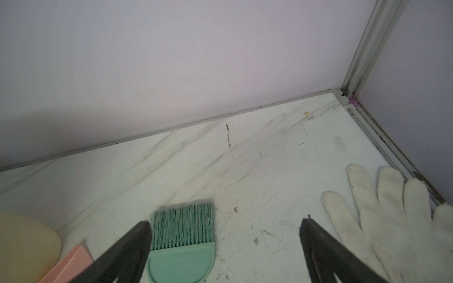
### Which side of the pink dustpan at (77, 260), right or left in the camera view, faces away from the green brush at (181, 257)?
Left

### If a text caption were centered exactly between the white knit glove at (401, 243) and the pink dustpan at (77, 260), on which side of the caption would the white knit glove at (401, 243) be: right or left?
Right

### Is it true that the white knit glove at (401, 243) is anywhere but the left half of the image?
Yes

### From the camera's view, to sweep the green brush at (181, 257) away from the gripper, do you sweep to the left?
Yes

